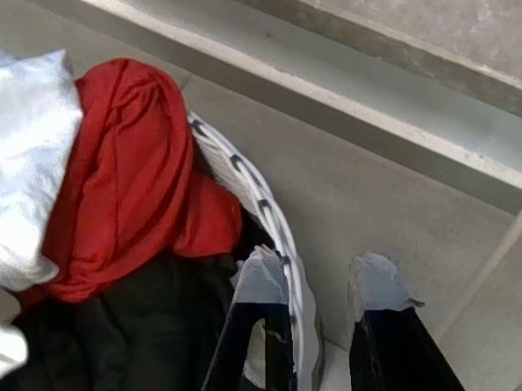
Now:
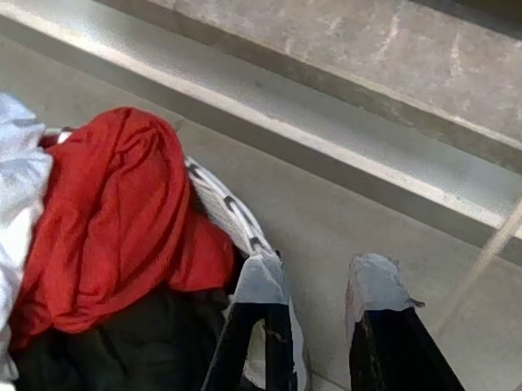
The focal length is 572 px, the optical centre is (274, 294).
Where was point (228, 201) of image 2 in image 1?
[235, 160]
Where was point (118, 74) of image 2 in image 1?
[121, 27]
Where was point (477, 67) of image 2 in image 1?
[508, 11]
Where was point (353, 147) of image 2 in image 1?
[369, 102]
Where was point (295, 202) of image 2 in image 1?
[307, 162]
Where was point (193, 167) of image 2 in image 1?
[196, 124]
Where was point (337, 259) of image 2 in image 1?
[351, 221]
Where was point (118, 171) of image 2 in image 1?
[115, 128]
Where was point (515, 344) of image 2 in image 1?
out of view
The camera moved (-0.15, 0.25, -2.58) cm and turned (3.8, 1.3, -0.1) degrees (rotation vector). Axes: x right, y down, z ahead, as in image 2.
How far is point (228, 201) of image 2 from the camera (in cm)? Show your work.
In image 1: (235, 160)
Lens distortion: small
Without the rotation = (235, 160) rotated by (-3.8, -1.3, 0.1) degrees = (223, 199)
Shift in x = 223 - 228 = -5 px, too small to triangulate
Depth by eye: about 40.6 cm
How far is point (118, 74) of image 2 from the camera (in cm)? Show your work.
In image 1: (121, 27)
Lens distortion: small
Without the rotation = (121, 27) rotated by (-3.8, -1.3, 0.1) degrees = (112, 70)
Shift in x = 112 - 118 = -6 px, too small to triangulate
Depth by eye: about 78.9 cm
